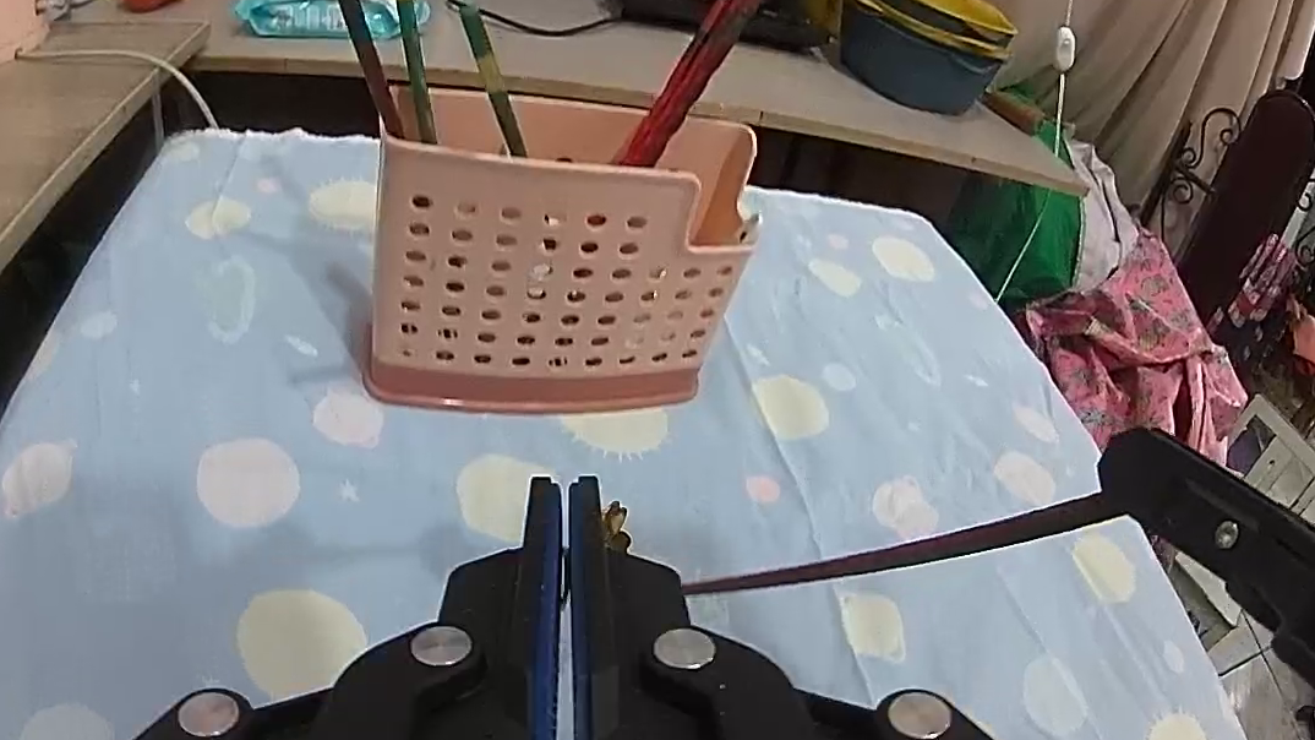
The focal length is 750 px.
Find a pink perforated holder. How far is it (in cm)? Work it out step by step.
Location: (558, 292)
Edge pixels: (376, 243), (742, 270)
Size in pixels = √((742 − 376)² + (270 − 243)²) = 367 px
Physical size ≈ 17.9 cm
Distance from the camera = focal length × physical size / size in pixels = 750 × 17.9 / 367 = 36.6 cm
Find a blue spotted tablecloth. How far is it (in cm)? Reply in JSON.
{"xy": [271, 488], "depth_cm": 31.9}
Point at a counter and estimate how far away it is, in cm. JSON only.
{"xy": [565, 59], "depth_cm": 75.0}
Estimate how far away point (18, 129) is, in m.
0.45
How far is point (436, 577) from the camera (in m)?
0.30
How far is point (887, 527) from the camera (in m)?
0.36
